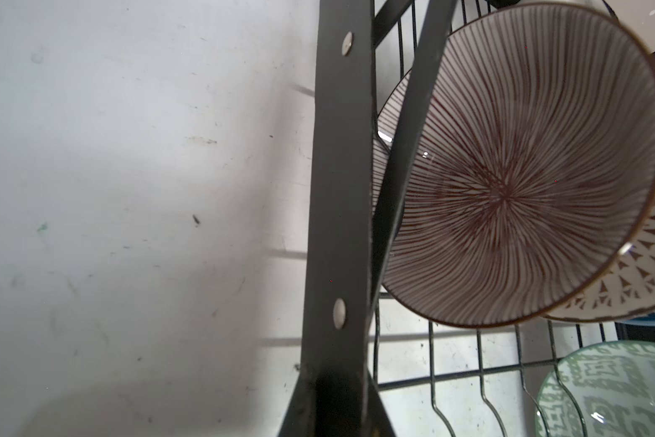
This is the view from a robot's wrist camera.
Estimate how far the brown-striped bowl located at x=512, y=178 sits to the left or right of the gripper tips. Right by 0.083 m
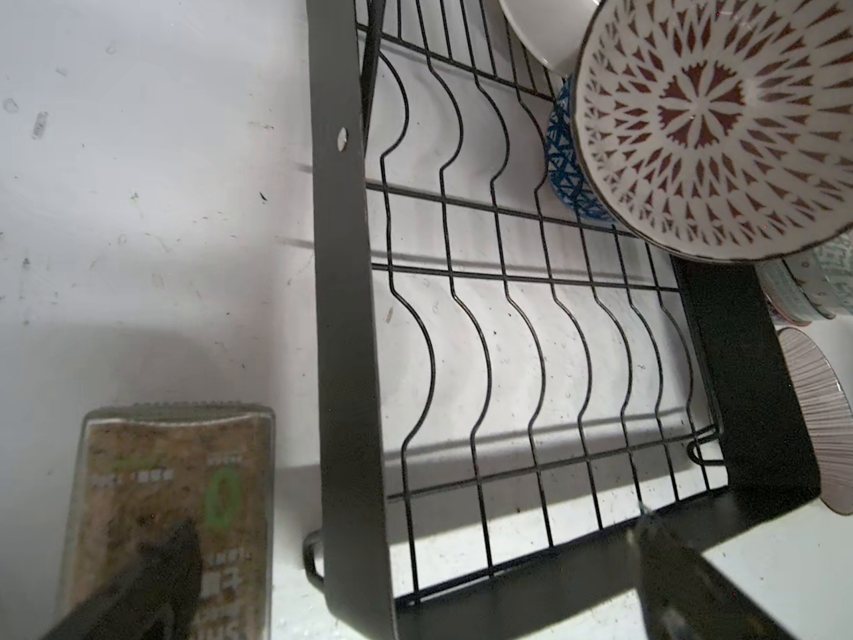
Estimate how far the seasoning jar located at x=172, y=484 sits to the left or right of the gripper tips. Left by 0.063 m
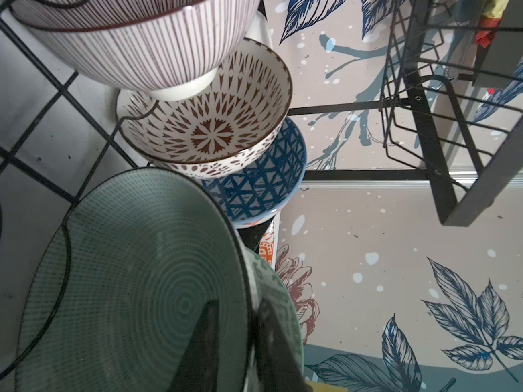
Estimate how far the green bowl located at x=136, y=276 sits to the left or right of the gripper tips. Left by 0.048 m
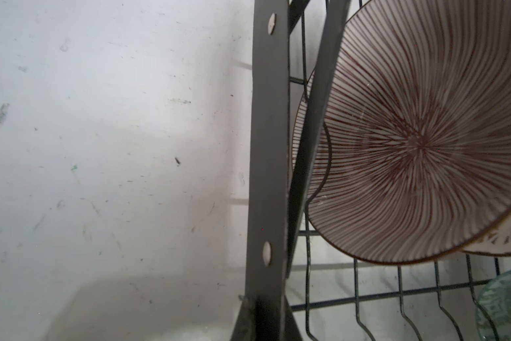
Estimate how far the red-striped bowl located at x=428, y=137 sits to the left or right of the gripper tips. Right by 0.087 m
